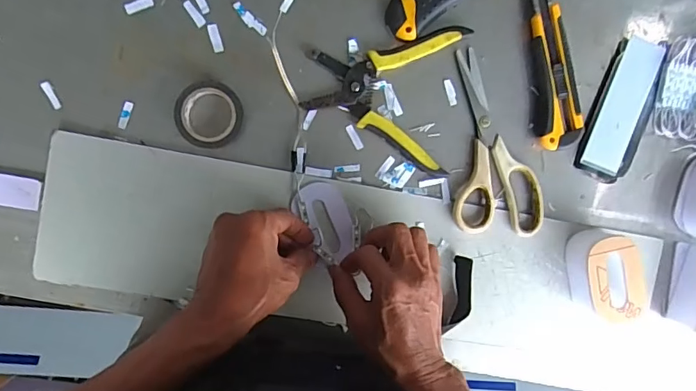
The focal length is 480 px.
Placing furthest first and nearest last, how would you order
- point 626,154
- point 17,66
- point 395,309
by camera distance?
point 626,154 > point 17,66 > point 395,309

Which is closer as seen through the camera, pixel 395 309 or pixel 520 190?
pixel 395 309

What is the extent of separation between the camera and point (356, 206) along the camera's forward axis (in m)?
0.470

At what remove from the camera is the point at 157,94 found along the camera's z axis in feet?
1.463

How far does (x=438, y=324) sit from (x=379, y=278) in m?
0.074

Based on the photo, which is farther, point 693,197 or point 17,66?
point 693,197

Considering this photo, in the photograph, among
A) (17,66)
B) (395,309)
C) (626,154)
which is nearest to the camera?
(395,309)

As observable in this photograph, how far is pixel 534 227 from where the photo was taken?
481 mm

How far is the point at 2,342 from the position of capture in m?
1.141

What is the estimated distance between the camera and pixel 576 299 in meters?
0.497

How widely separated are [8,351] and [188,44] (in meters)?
1.075

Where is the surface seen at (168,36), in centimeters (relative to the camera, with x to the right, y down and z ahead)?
(-16.5, -14.7, 44.6)

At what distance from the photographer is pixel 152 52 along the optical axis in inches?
17.58

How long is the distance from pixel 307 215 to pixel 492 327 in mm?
222

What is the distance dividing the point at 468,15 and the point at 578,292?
299mm

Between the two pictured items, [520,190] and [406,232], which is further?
[520,190]

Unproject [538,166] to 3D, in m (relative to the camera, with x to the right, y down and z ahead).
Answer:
(0.193, -0.029, 0.492)

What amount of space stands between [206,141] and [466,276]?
0.277 m

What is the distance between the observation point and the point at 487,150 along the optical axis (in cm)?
47.3

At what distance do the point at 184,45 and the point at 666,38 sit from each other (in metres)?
0.474

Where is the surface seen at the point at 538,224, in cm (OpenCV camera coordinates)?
(18.8, 2.8, 48.0)

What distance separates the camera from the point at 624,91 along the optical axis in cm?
48.1

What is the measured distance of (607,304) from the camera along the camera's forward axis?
458mm
